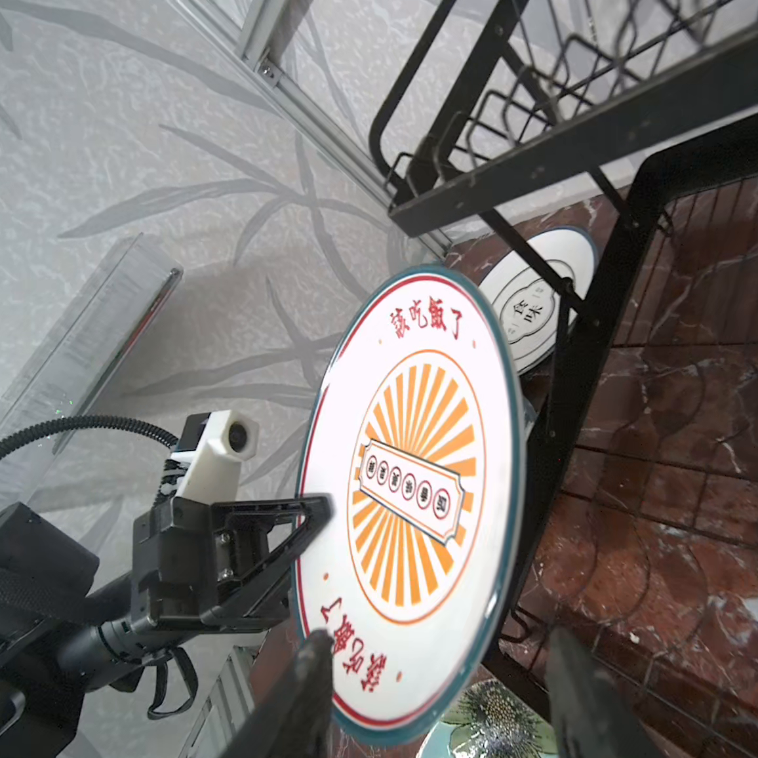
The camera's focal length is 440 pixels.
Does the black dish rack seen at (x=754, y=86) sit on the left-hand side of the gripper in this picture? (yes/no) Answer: no
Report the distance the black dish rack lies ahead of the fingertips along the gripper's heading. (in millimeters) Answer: 70
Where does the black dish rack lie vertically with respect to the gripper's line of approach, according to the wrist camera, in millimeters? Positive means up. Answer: 103
